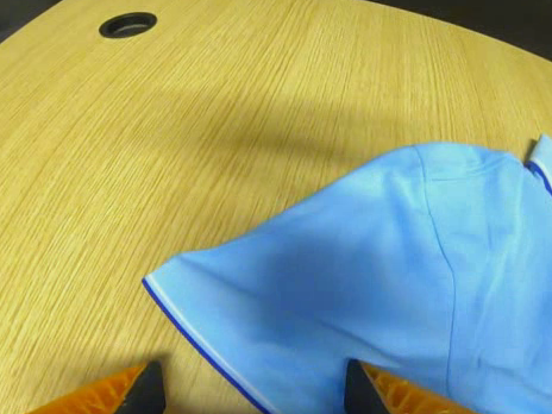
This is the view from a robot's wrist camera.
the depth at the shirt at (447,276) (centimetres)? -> 17.6
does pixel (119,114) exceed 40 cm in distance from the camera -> no
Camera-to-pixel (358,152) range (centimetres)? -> 22.8
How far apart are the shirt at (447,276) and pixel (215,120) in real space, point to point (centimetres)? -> 17.2
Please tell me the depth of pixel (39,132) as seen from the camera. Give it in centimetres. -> 22.2
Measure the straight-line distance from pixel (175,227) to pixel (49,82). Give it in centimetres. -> 19.3
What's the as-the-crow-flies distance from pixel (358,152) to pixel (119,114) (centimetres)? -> 16.0
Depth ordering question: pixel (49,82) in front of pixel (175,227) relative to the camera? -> no
